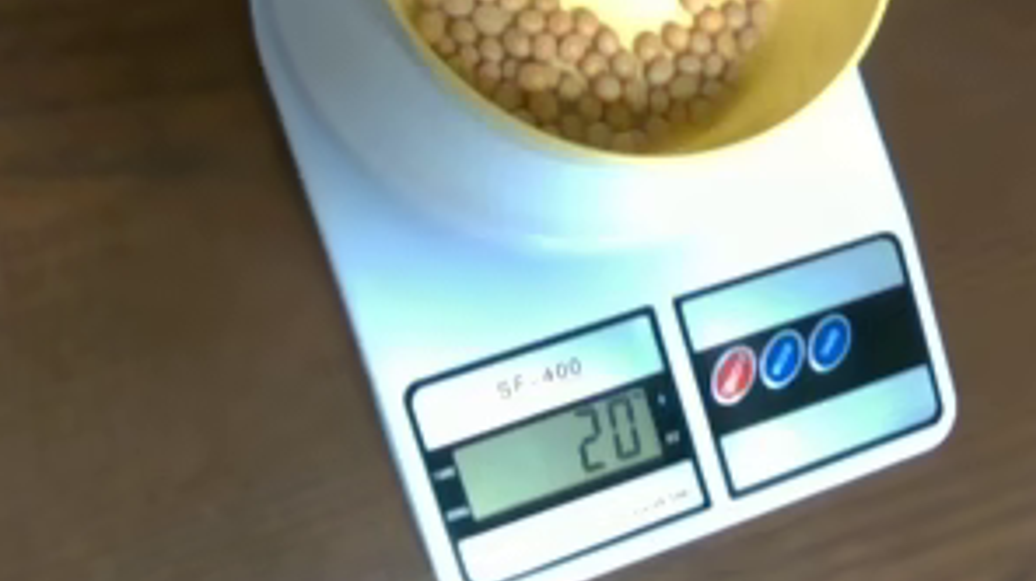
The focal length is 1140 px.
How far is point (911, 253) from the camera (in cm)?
31.3
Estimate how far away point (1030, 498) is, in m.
0.340
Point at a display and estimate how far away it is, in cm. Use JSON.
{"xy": [593, 439], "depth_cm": 29.2}
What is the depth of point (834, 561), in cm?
32.4
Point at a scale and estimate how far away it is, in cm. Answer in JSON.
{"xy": [649, 334], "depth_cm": 29.5}
